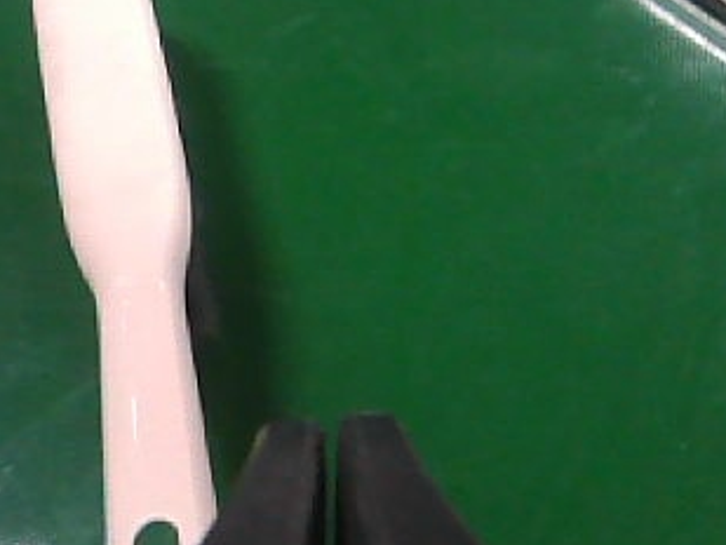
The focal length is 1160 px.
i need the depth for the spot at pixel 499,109 422 mm
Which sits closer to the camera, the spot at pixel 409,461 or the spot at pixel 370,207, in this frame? the spot at pixel 409,461
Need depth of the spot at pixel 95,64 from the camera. 360 mm
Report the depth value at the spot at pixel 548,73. 430 mm
